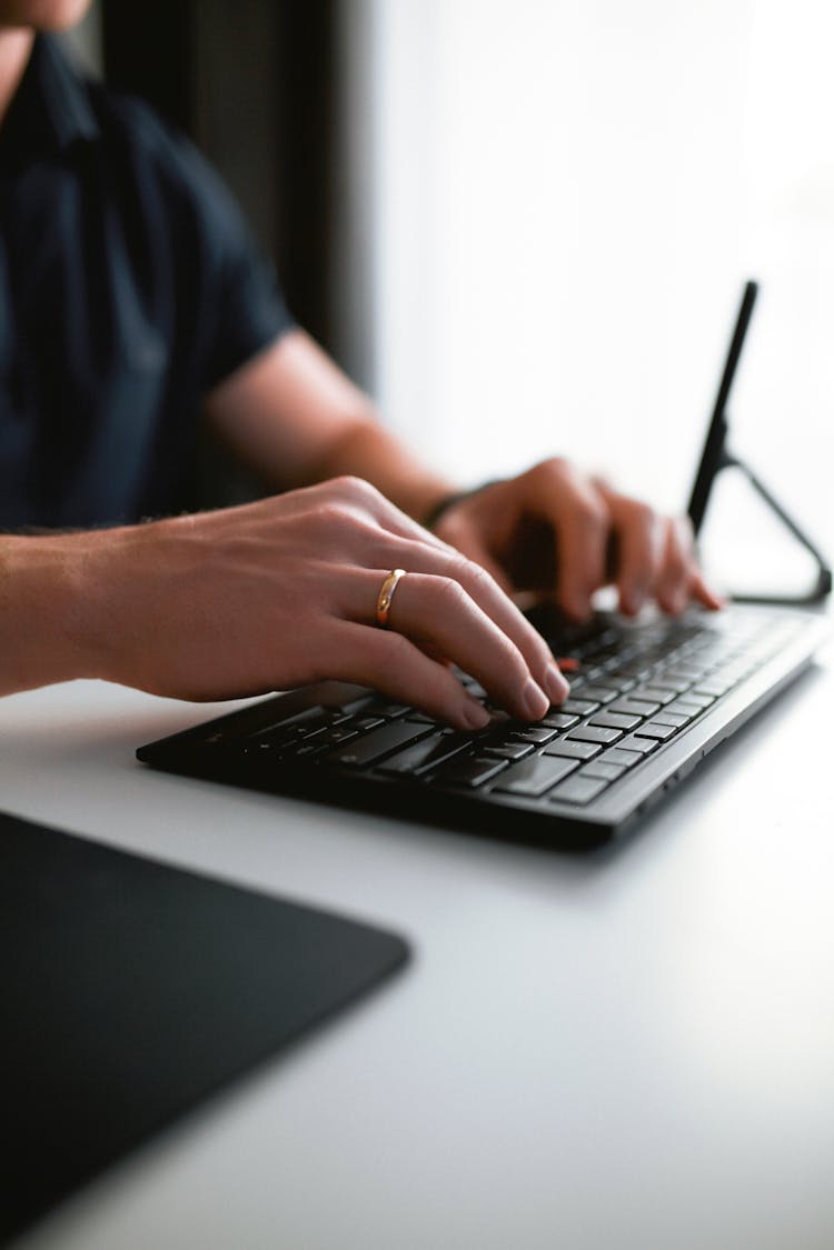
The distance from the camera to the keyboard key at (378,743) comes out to 21.3 in.
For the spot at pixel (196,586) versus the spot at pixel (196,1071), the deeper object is the spot at pixel (196,586).
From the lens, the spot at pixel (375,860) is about 19.5 in away.
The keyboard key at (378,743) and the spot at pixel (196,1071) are 5.9 in apart.
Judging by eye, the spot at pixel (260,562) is 22.9 in from the camera.
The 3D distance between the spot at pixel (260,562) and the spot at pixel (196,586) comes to 0.9 in.
